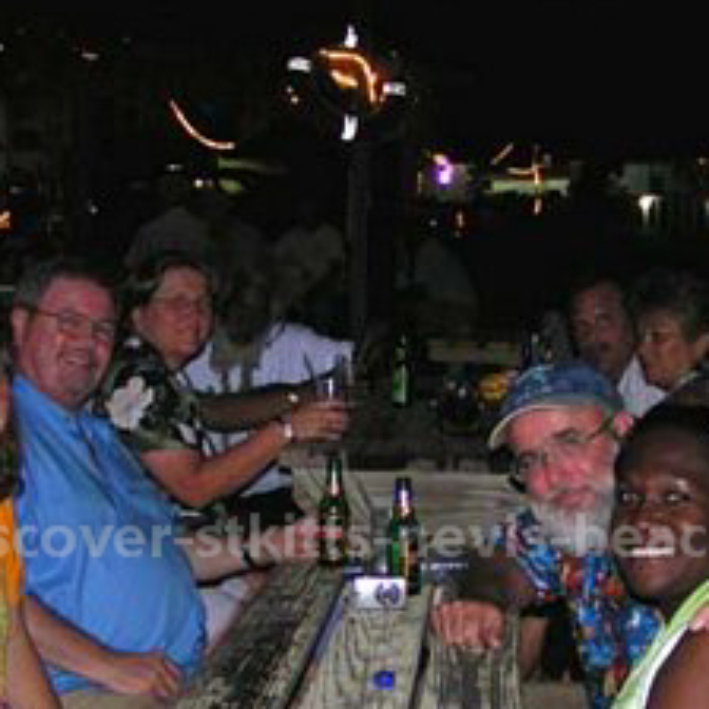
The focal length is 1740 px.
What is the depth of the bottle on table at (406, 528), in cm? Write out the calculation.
Endpoints: (405, 476), (408, 593)
Real span: about 28.5 cm
Span in pixels = sqrt((408 - 405)^2 + (593 - 476)^2) = 117 px
Distance = focal length * real span / span in pixels = 1740 * 28.5 / 117 = 423.8 cm
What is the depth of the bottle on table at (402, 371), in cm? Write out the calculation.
Endpoints: (400, 335), (400, 407)
Real span: about 33.7 cm
Span in pixels = 407 - 335 = 72 px
Distance = focal length * real span / span in pixels = 1740 * 33.7 / 72 = 814.4 cm
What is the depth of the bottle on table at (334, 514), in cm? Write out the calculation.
Endpoints: (334, 450), (334, 564)
Real span: about 29.2 cm
Span in pixels = 564 - 450 = 114 px
Distance = focal length * real span / span in pixels = 1740 * 29.2 / 114 = 445.7 cm
